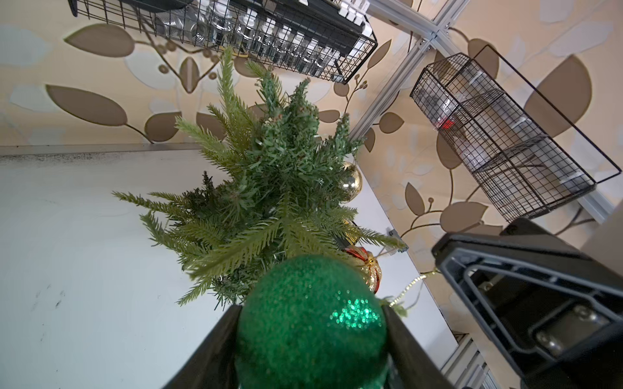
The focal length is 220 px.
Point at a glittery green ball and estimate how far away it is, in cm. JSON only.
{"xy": [312, 331], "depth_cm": 6.6}
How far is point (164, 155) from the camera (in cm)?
51.8
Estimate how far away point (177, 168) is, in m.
0.516
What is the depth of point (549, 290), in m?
0.125
